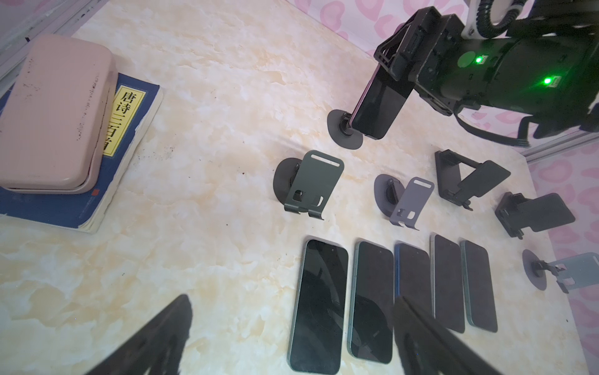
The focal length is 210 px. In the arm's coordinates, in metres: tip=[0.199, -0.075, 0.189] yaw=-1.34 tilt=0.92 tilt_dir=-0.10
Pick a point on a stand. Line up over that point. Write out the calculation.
Stand: pixel (304, 181)
Going straight down, the gripper lands at: (229, 291)
Offset right in the image ~ 0.073 m
Offset up in the image ~ 0.120 m
Image right, in the arm's axes = (cos(yaw), sin(yaw)) = (cos(-1.34), sin(-1.34)) = (0.229, -0.973)
Image up, in the arm's axes = (-sin(yaw), cos(yaw)) = (0.973, 0.229)
Move = offset right * image right + offset up * image up = 0.073 * (0.229, -0.973) + 0.120 * (0.973, 0.229) = (0.133, -0.044) m
Target = tip + move = (0.199, -0.075) + (0.133, -0.044) = (0.332, -0.119) m
Length of the move = sqrt(0.133**2 + (-0.044)**2) = 0.140 m
Lined up already (within 0.02 m)? 0.140 >= 0.02, so no
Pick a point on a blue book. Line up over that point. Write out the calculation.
Blue book: pixel (75, 211)
Going straight down, the gripper lands at: (229, 291)
Offset right in the image ~ -0.158 m
Offset up in the image ~ 0.071 m
Image right, in the arm's axes = (cos(yaw), sin(yaw)) = (cos(-1.34), sin(-1.34)) = (0.229, -0.973)
Image up, in the arm's axes = (-sin(yaw), cos(yaw)) = (0.973, 0.229)
Move = offset right * image right + offset up * image up = -0.158 * (0.229, -0.973) + 0.071 * (0.973, 0.229) = (0.033, 0.170) m
Target = tip + move = (0.199, -0.075) + (0.033, 0.170) = (0.232, 0.095) m
Length of the move = sqrt(0.033**2 + 0.170**2) = 0.173 m
Lined up already (within 0.02 m)? 0.173 >= 0.02, so no
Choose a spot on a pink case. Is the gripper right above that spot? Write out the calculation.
Pink case: pixel (55, 117)
Going straight down, the gripper lands at: (229, 291)
Offset right in the image ~ -0.186 m
Offset up in the image ~ 0.148 m
Image right, in the arm's axes = (cos(yaw), sin(yaw)) = (cos(-1.34), sin(-1.34)) = (0.229, -0.973)
Image up, in the arm's axes = (-sin(yaw), cos(yaw)) = (0.973, 0.229)
Move = offset right * image right + offset up * image up = -0.186 * (0.229, -0.973) + 0.148 * (0.973, 0.229) = (0.101, 0.215) m
Target = tip + move = (0.199, -0.075) + (0.101, 0.215) = (0.300, 0.140) m
Length of the move = sqrt(0.101**2 + 0.215**2) = 0.238 m
Lined up (within 0.02 m)? 0.238 >= 0.02, so no
